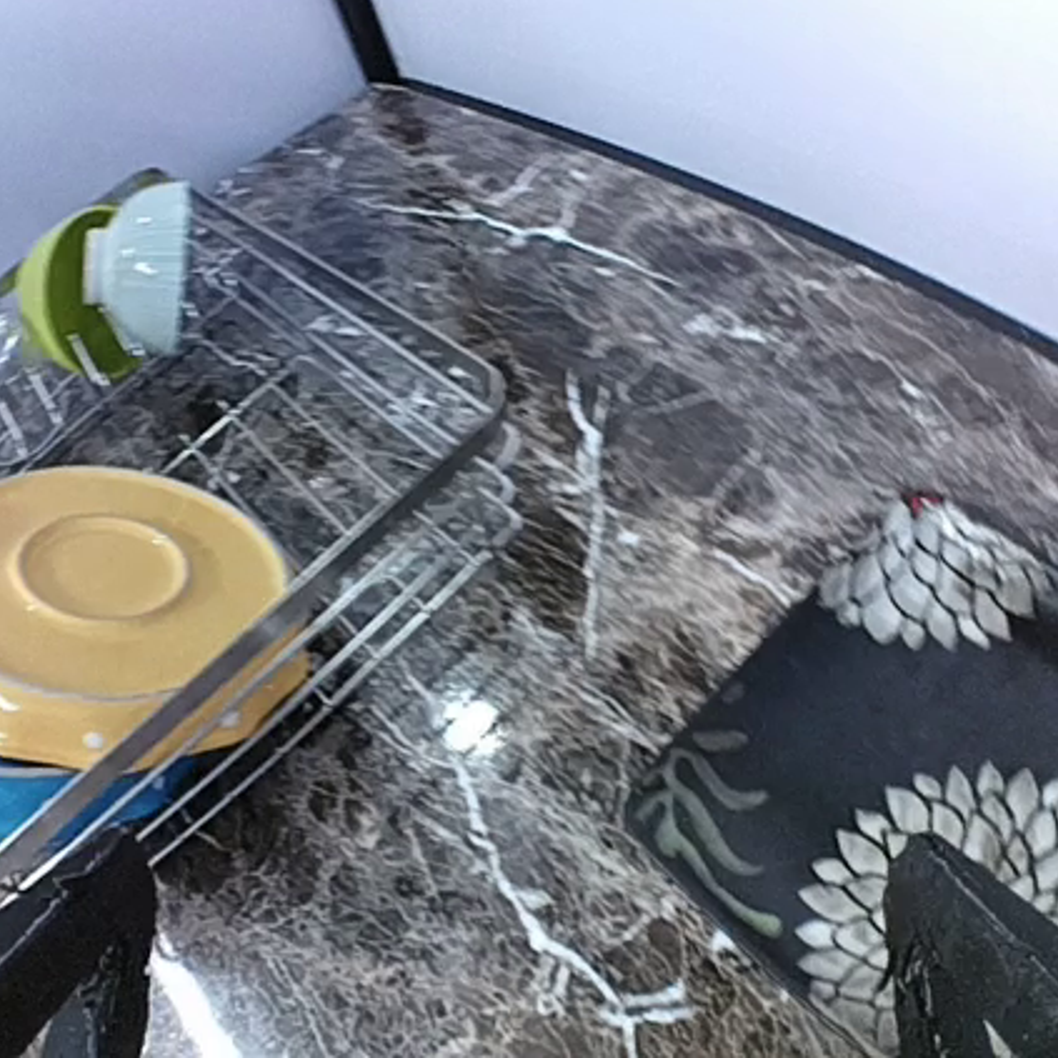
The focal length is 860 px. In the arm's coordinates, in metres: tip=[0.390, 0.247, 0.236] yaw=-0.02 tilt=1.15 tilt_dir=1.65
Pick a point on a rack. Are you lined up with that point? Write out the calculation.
Rack: pixel (306, 406)
Spot straight below the gripper: (673, 994)
Error right in the image ≈ -0.188 m
Error up in the image ≈ 0.327 m
Image right, in the arm's axes = (cos(yaw), sin(yaw)) = (cos(-0.02), sin(-0.02)) = (1.000, -0.020)
Image up, in the arm's axes = (-sin(yaw), cos(yaw)) = (0.020, 1.000)
Move = error right * image right + error up * image up = -0.188 * (1.000, -0.020) + 0.327 * (0.020, 1.000) = (-0.181, 0.331) m
New position = tip + move = (0.390, 0.247) + (-0.181, 0.331) = (0.209, 0.578) m
Length of the move = sqrt((-0.181)^2 + 0.331^2) = 0.377 m
Lined up (within 0.02 m)? 0.377 >= 0.02, so no
